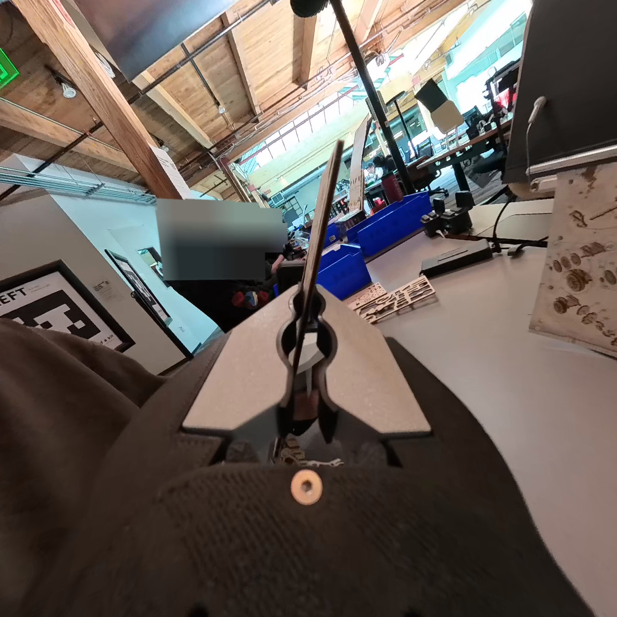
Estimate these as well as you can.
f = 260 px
shallower of pixel (261, 69) and pixel (591, 187) - Pixel (591, 187)
shallower of pixel (104, 375) and pixel (516, 339) - Pixel (516, 339)
shallower of pixel (317, 489) and pixel (30, 208) - Pixel (317, 489)
depth at pixel (109, 290) - 381 cm
